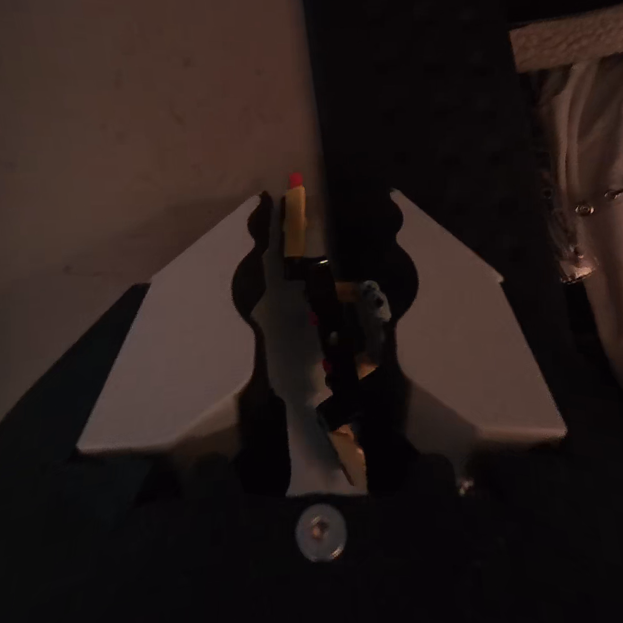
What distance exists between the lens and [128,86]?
15.1 cm

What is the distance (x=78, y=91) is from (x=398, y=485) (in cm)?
18.2

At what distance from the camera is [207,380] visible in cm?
7.6

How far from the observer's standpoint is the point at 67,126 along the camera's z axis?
0.145 m

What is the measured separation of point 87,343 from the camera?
83 millimetres

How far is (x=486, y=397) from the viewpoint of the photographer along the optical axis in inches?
2.83

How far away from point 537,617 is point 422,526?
13 millimetres

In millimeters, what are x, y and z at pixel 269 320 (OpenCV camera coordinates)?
(-15, 1, 170)

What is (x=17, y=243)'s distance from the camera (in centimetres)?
14.1

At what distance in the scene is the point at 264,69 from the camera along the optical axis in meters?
0.169

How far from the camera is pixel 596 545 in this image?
0.056 metres

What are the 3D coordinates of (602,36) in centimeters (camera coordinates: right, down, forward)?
(16.7, -15.8, 21.1)

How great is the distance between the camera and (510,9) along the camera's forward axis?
224 millimetres

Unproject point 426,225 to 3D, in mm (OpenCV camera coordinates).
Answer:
(31, -24, 109)
